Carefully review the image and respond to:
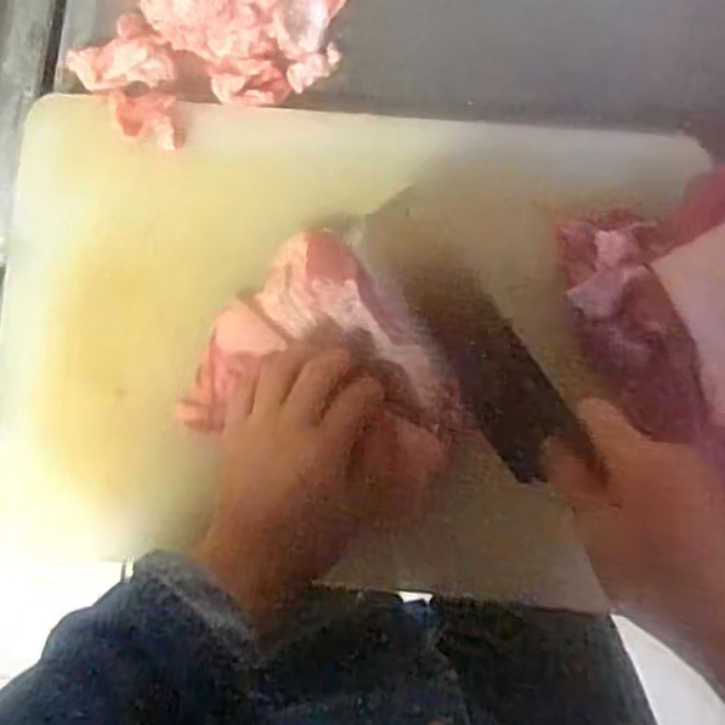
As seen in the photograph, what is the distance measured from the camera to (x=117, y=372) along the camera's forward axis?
52.9 centimetres

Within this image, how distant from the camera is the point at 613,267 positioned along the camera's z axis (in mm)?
503

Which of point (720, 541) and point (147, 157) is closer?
point (720, 541)

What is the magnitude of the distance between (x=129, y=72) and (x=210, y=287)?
15.3cm

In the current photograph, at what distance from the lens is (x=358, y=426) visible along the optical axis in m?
0.488

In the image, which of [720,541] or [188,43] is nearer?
[720,541]

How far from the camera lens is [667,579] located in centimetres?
41.4

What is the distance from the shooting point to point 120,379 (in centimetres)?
53.0

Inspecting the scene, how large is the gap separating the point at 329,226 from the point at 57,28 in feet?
0.790

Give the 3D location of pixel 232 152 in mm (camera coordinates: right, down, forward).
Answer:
(-83, -135, 520)

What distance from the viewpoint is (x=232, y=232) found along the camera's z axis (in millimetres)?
530

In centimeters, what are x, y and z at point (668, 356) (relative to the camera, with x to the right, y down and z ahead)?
(16.6, -0.7, 47.4)

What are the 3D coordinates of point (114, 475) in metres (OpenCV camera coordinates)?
(-0.154, 0.066, 0.532)

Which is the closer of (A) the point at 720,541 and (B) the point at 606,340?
(A) the point at 720,541

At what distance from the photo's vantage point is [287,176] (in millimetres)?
529

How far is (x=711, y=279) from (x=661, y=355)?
50mm

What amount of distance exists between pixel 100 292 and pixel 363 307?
16.8 centimetres

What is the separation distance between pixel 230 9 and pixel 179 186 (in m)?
0.115

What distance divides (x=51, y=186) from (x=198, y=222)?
0.097 metres

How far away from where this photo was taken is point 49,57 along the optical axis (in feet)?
1.783

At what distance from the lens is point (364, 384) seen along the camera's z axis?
1.634 feet
